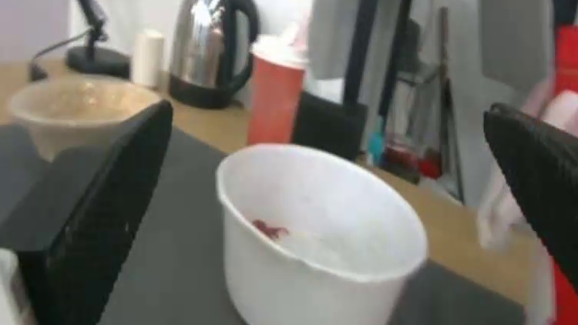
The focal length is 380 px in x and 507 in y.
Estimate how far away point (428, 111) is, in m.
3.003
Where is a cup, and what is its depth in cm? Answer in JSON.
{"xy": [280, 62], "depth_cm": 52.1}
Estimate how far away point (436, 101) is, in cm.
297.1
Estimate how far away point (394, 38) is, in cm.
138.0
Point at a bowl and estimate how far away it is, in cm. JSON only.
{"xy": [324, 246], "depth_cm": 51.7}
